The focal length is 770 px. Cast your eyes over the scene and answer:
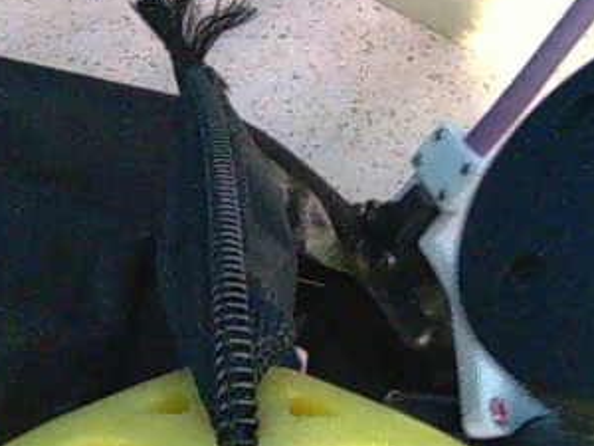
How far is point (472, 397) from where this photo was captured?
18.9 centimetres

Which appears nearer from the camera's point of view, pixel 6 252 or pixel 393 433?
pixel 393 433

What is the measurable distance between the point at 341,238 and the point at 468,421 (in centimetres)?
5.9

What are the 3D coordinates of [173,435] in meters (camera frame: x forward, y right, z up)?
(0.075, -0.012, -0.020)

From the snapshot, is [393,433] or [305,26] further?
[305,26]

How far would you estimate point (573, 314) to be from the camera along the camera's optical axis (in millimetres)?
94

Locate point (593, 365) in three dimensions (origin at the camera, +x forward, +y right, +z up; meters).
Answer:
(0.089, 0.032, -0.015)

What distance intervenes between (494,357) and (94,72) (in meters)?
0.332

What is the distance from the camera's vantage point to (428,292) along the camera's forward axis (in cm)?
21.5

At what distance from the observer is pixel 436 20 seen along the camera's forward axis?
391mm

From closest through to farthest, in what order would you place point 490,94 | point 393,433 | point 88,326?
1. point 393,433
2. point 88,326
3. point 490,94

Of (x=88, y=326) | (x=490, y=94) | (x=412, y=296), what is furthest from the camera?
(x=490, y=94)

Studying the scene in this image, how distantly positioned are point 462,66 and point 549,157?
0.292m

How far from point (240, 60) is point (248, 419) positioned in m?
0.332

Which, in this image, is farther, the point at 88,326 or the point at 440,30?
the point at 440,30

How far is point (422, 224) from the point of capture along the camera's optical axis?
214mm

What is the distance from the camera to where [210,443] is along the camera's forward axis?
74 millimetres

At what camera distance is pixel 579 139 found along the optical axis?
0.354 ft

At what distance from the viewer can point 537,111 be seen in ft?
0.385

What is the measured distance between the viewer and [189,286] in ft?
0.308

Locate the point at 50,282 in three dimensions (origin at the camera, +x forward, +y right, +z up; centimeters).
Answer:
(28.3, -9.1, -2.2)

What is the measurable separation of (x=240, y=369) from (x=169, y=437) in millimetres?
11
